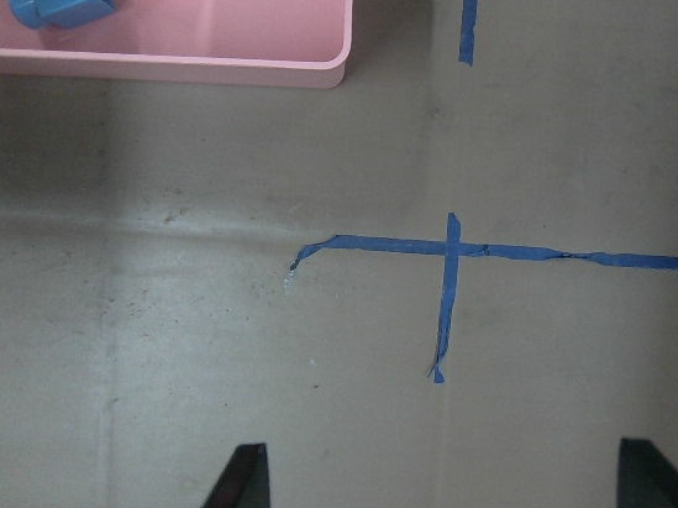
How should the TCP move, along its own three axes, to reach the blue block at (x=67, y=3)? left 223 mm, up 189 mm, forward 225 mm
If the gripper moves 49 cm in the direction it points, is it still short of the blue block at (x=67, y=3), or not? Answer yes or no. no
